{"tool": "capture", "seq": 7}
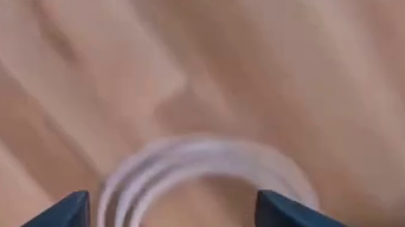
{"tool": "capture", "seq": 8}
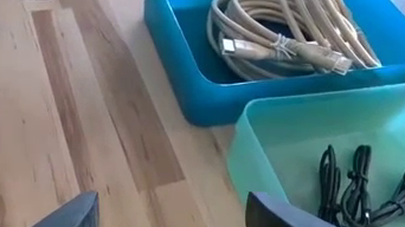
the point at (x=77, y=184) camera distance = 29.1 cm
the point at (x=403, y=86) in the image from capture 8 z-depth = 36.4 cm
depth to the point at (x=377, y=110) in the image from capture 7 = 27.0 cm
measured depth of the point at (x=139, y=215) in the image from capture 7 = 27.6 cm
